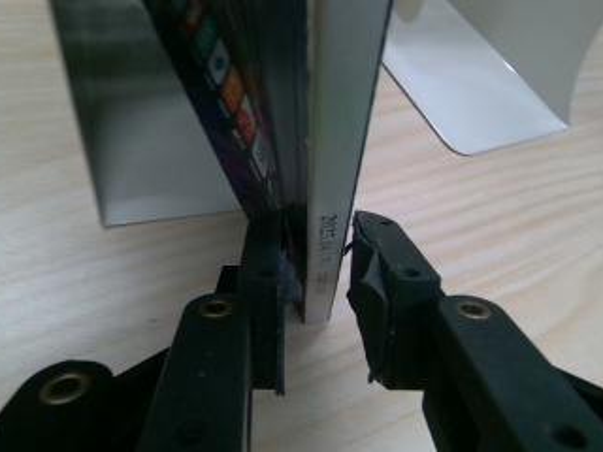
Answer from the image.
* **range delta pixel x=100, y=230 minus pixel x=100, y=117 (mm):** -21
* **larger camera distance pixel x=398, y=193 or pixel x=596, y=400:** pixel x=398, y=193
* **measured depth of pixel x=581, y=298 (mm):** 163
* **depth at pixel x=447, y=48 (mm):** 235
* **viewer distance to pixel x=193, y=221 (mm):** 134
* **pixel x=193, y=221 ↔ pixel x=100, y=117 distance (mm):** 54
